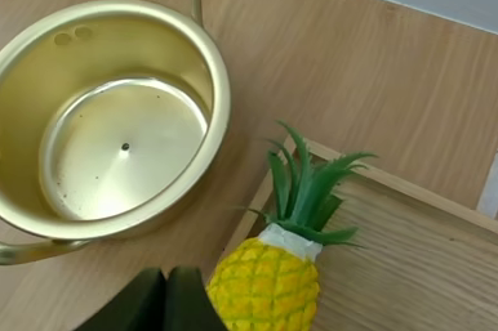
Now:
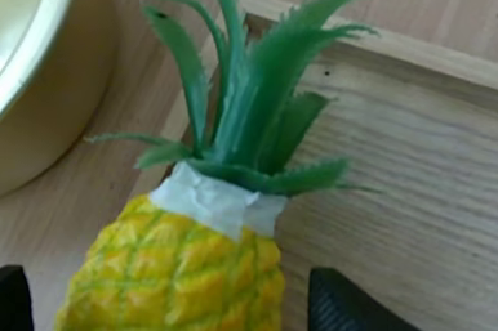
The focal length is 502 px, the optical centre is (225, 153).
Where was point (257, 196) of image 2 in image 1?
[311, 243]
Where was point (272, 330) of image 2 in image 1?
[314, 308]
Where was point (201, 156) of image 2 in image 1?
[284, 221]
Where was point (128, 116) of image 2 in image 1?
[218, 195]
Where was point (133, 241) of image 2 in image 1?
[255, 257]
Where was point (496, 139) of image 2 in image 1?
[425, 228]
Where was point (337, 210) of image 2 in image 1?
[340, 259]
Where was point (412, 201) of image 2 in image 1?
[380, 257]
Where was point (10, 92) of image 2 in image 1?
[196, 181]
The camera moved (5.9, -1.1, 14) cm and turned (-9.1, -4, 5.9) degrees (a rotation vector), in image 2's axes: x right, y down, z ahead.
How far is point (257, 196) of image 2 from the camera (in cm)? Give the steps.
Same point in image 1: (311, 243)
Lens distortion: small
Corrected for the turn = (311, 243) rotated by (9.1, 4, -5.9) degrees = (351, 152)
Shift in x = 351 - 257 = 94 px
Pixels from centre = 351 - 225 = 126 px
Depth = (focal length * move right - pixels from centre * move ahead) / shift = (502 * 5.9 - 126 * 14) / 94 = (2961.8 - 1764) / 94 = 1197.8 / 94 = 12.7 cm
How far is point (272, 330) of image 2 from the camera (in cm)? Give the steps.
Same point in image 1: (314, 308)
Lens distortion: small
Corrected for the turn = (314, 308) rotated by (9.1, 4, -5.9) degrees = (358, 214)
Shift in y = 214 - 330 = -116 px
Pixels from centre = 214 - 153 = 61 px
Depth = (focal length * move down - pixels from centre * move ahead) / shift = (502 * (-1.1) - 61 * 14) / (-116) = (-552.2 - 854) / (-116) = -1406.2 / (-116) = 12.1 cm
